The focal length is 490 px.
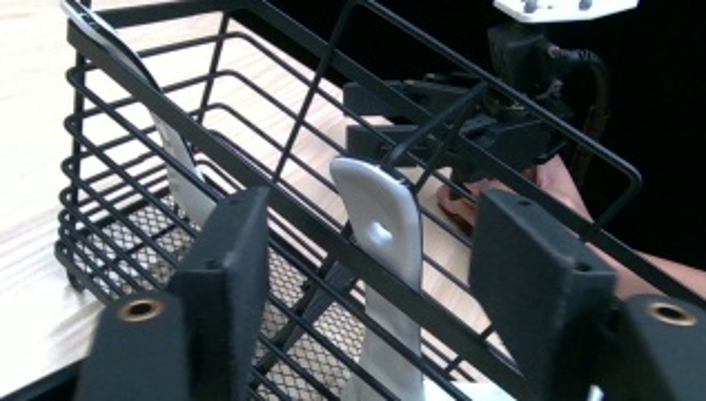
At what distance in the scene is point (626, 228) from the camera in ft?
3.709

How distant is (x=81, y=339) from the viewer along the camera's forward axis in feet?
0.639

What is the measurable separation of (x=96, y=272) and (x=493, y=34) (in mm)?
252

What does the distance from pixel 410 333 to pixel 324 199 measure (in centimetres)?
20.6

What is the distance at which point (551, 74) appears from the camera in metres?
0.277

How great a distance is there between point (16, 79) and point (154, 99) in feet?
0.773

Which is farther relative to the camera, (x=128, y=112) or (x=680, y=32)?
(x=680, y=32)

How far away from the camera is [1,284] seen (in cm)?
19.7

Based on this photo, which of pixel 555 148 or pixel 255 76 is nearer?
pixel 555 148

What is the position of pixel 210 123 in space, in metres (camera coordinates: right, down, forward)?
(-0.100, -0.054, 0.333)

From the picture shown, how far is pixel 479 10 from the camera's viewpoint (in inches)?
42.70

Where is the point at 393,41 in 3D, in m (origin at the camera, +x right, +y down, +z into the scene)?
(0.098, -0.396, 1.200)

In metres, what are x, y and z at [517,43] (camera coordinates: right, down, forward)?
(0.093, -0.089, 0.275)

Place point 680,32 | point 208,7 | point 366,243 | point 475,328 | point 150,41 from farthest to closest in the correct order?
point 680,32
point 150,41
point 475,328
point 208,7
point 366,243

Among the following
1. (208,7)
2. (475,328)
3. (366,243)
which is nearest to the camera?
(366,243)

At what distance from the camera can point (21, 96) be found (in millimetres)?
279

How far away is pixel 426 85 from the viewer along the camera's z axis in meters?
0.323

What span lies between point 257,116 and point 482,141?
17.4 centimetres

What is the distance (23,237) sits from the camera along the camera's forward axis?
0.216 metres

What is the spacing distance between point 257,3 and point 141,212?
12.3 centimetres

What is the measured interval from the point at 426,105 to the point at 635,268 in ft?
0.623

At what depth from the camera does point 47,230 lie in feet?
0.734

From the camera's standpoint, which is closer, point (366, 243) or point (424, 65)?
point (366, 243)
